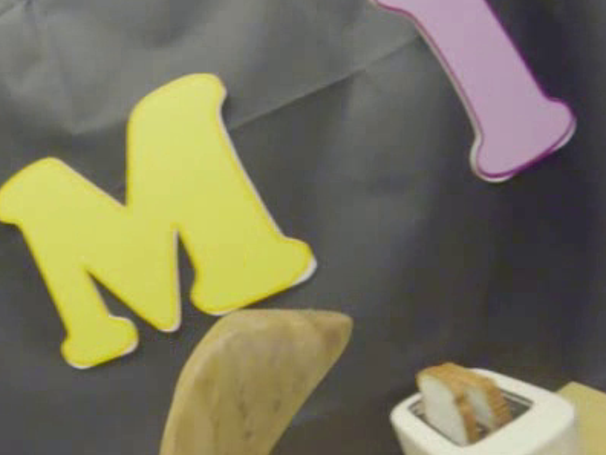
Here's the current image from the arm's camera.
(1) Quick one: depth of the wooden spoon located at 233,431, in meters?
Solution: Around 0.085 meters.
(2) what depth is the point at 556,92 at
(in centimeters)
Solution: The depth is 52.8 centimeters.
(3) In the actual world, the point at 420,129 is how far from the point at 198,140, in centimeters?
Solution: Close to 25.0 centimeters.
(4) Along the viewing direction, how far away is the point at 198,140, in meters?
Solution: Estimated at 0.565 meters.
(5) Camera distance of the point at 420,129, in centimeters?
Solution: 53.6 centimeters.
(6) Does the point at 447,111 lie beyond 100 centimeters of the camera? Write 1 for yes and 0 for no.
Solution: 0
